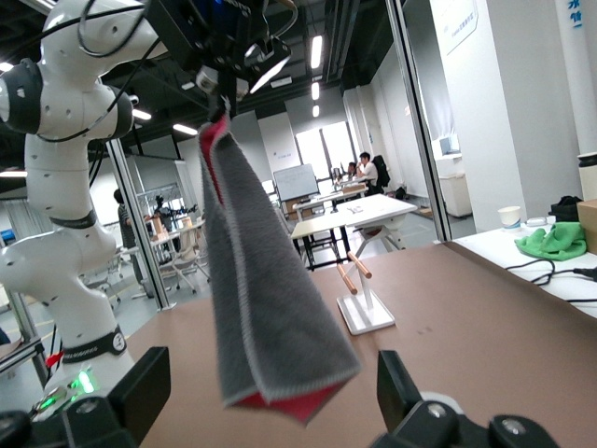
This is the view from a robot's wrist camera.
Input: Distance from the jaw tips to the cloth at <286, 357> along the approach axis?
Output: 2.3in
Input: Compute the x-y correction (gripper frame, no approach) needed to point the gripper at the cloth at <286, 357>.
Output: 0.1in right, 1.2in down
